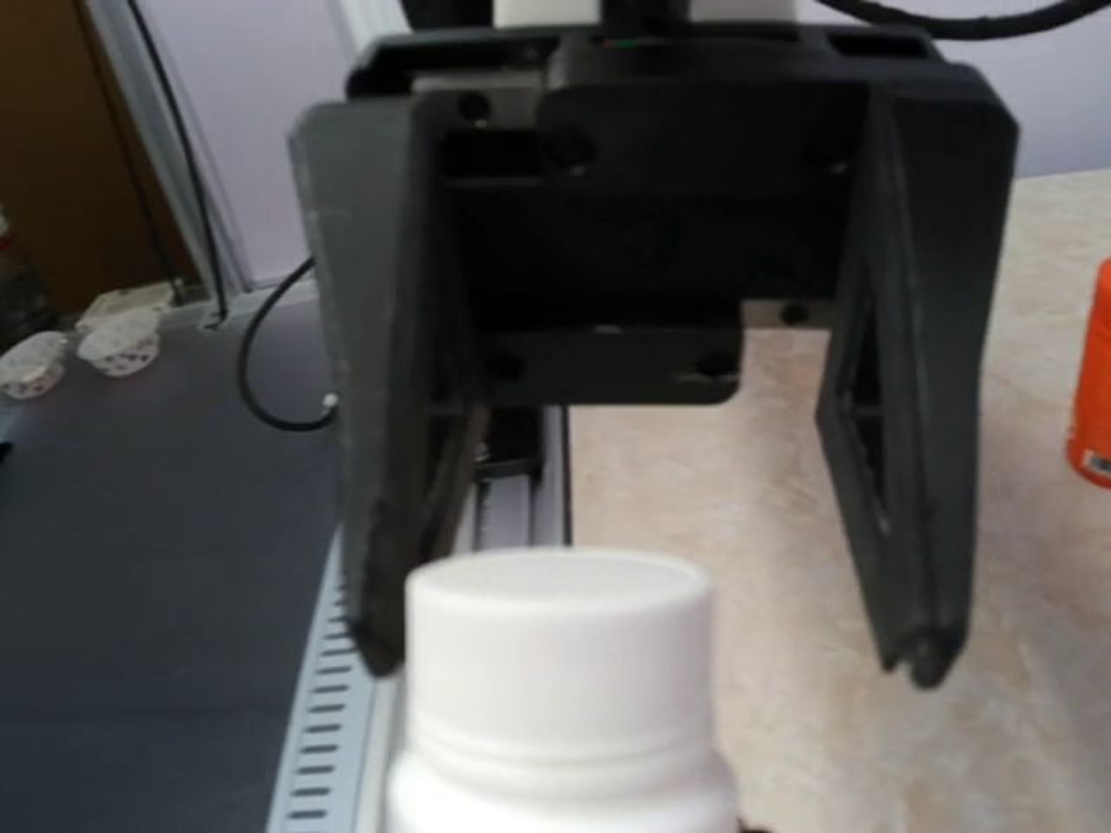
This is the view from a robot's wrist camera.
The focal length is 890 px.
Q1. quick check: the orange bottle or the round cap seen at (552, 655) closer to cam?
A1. the round cap

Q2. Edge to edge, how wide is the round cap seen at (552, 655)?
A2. approx. 2.6 cm

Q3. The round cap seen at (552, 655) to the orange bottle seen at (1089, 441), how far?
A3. approx. 41.7 cm

